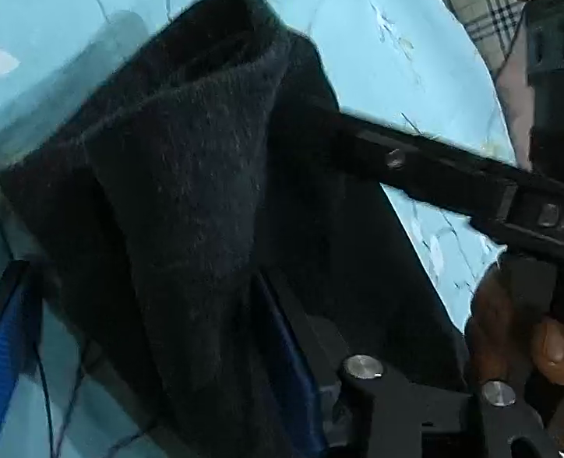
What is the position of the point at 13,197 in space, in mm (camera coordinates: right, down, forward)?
(-59, -6, 94)

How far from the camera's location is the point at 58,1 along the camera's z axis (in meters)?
0.128

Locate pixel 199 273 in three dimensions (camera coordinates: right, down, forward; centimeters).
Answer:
(-1.6, 0.9, 9.3)

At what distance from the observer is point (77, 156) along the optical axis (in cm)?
9.3

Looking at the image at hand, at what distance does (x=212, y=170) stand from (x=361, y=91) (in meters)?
0.265

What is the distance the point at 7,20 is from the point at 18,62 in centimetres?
1.4

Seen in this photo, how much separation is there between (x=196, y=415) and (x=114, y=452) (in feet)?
0.079

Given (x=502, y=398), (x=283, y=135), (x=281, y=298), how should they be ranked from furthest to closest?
1. (x=283, y=135)
2. (x=281, y=298)
3. (x=502, y=398)

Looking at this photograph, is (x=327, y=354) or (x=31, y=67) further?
(x=31, y=67)

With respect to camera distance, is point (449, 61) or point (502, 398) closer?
point (502, 398)

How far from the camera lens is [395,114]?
37.4 centimetres

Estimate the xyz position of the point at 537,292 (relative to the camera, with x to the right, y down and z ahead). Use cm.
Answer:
(10.6, 2.9, 17.5)

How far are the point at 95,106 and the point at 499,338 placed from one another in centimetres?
19.1

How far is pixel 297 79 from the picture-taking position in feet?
0.465

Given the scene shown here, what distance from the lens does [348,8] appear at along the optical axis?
372 mm

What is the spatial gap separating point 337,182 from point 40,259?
0.095 metres

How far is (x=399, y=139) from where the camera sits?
0.462ft

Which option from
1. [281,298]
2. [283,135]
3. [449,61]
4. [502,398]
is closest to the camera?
[502,398]

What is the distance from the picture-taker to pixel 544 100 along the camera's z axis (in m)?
0.202

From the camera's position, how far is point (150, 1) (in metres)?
0.169

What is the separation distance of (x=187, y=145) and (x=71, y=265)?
0.040 metres

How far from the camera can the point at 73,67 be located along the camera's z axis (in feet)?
0.421

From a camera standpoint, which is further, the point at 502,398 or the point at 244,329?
the point at 244,329
